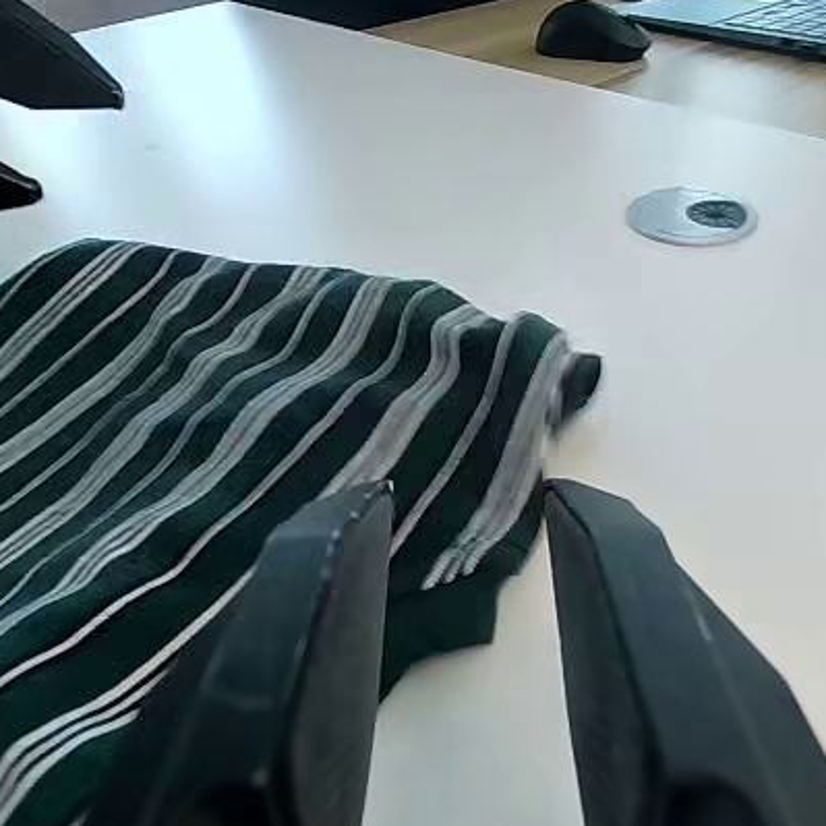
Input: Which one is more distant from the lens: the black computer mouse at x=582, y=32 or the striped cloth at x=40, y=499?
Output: the black computer mouse
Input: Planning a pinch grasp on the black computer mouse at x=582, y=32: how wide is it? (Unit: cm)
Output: ~4.2 centimeters
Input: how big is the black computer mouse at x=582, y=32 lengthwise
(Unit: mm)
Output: ~86 millimeters
